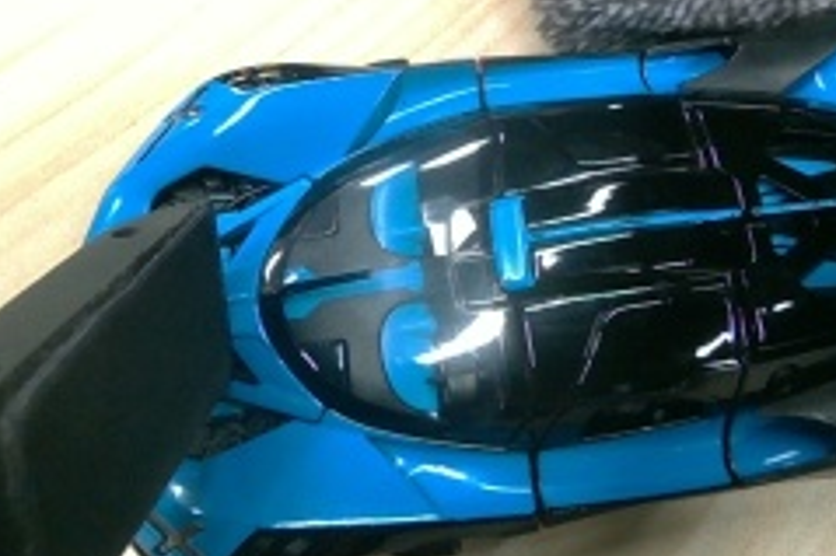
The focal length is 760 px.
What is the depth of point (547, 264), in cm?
9.2
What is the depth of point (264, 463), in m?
0.089
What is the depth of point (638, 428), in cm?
9.3
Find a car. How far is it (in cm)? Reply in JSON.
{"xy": [578, 257], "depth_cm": 9.2}
